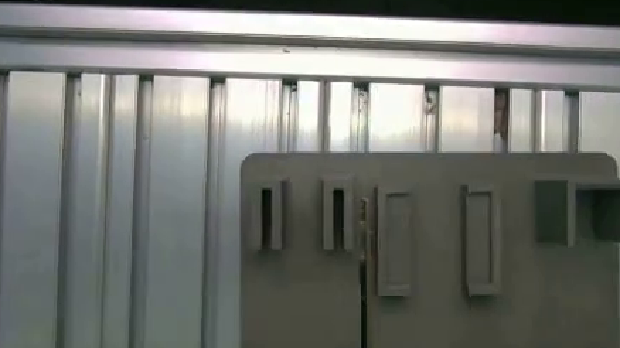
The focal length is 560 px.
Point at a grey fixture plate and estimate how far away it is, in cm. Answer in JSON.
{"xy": [494, 309], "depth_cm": 30.4}
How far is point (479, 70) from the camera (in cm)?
31.5
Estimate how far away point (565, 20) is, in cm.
116.4
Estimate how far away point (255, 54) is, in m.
0.31
